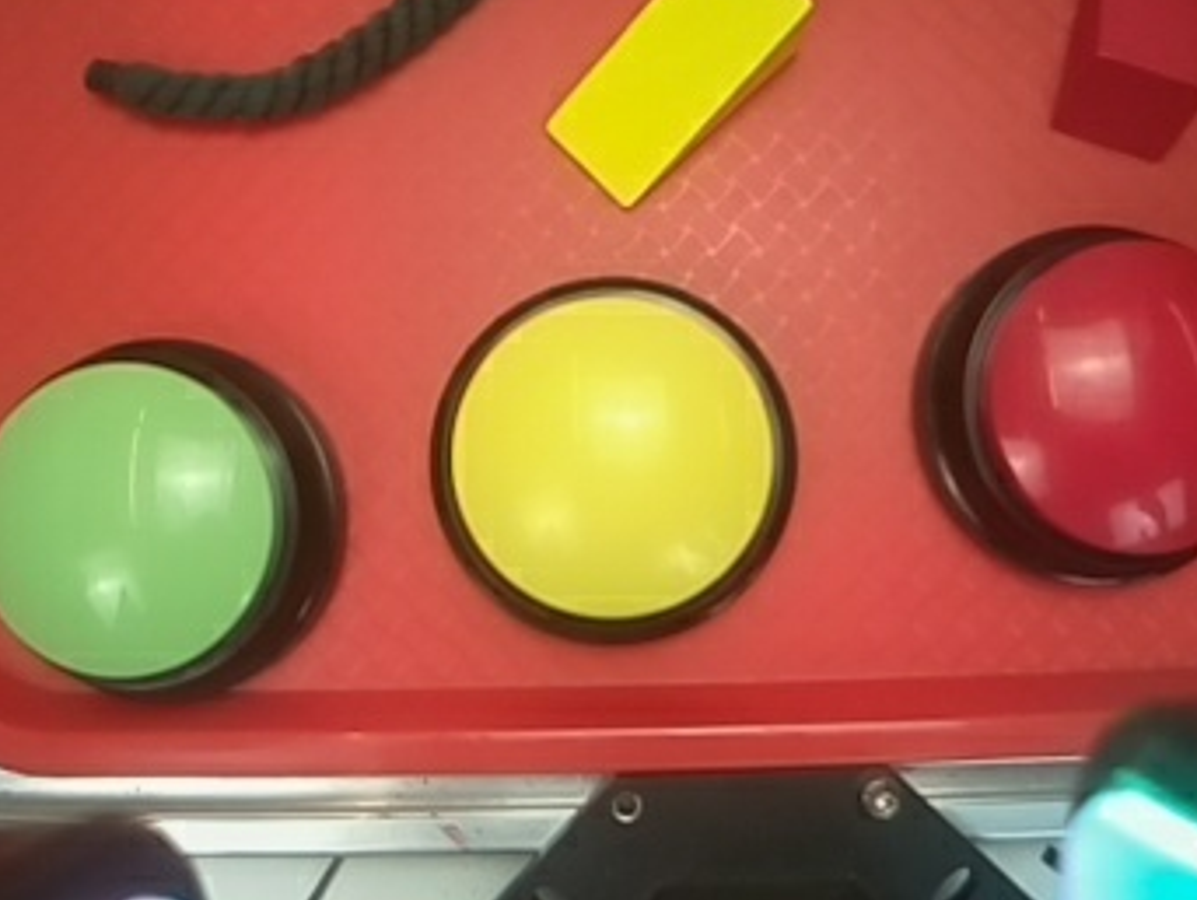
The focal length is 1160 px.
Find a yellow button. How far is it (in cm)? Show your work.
Position in the image: (610, 464)
Edge pixels: (490, 584), (738, 336)
Size in pixels = √((738 - 490)² + (584 - 336)²) = 351 px
True size ≈ 7.7 cm
Depth = focal length × true size / size in pixels = 1160 × 7.7 / 351 = 25.4 cm
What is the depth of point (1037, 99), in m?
0.291
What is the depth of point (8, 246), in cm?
28.9
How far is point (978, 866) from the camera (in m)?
0.265
